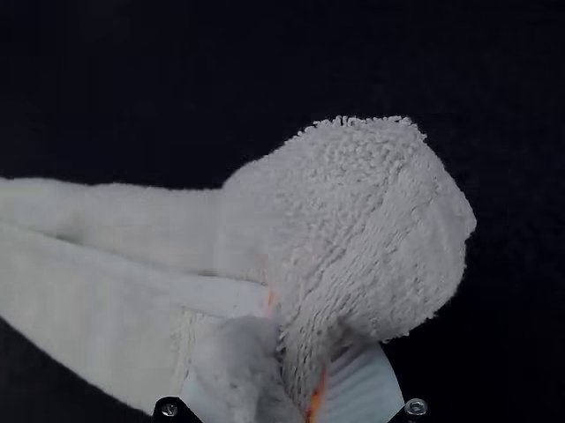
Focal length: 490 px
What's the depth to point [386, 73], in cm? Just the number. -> 20.3
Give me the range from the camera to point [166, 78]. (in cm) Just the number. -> 26.9
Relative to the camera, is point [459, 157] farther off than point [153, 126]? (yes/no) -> No
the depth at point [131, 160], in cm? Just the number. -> 26.2
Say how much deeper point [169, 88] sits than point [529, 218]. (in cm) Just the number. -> 10.4
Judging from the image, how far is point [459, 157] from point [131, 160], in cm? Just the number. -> 17.6
